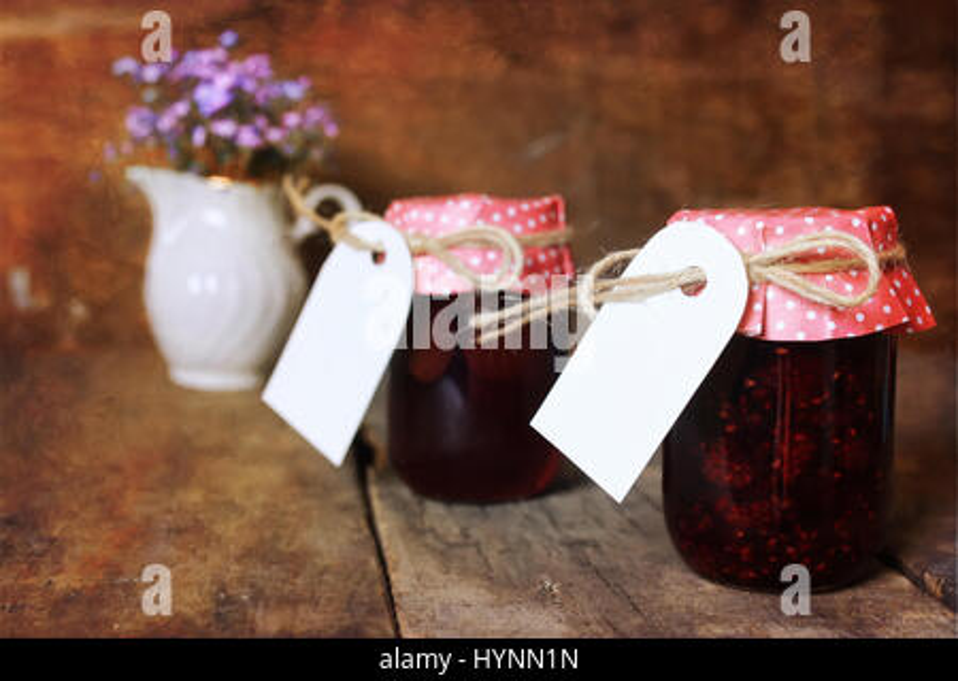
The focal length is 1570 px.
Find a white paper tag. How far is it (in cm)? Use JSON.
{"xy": [646, 360], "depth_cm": 47.7}
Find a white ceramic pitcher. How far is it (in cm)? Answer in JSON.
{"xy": [222, 273], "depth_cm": 80.2}
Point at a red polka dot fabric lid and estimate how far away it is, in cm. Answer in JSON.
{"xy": [803, 311], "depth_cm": 46.2}
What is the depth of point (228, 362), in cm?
81.8
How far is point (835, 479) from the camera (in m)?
0.48
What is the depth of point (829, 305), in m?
0.46
